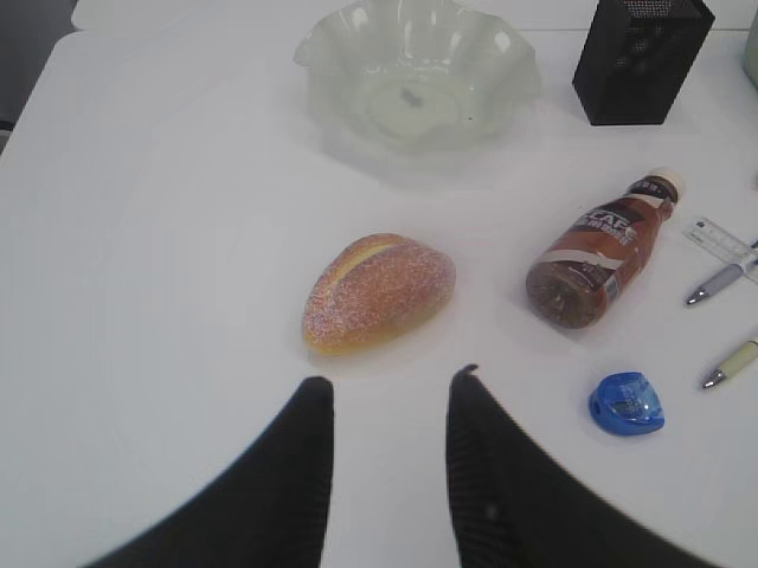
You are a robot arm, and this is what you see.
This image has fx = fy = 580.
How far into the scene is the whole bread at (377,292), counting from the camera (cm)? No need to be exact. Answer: About 36 centimeters.
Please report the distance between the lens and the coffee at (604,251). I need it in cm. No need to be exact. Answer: About 39 centimeters.
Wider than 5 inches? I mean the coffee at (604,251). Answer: No.
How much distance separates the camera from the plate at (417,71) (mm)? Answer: About 590 millimeters.
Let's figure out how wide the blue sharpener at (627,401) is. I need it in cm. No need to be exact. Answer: About 4 centimeters.
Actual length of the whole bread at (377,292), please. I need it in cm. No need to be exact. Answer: About 11 centimeters.
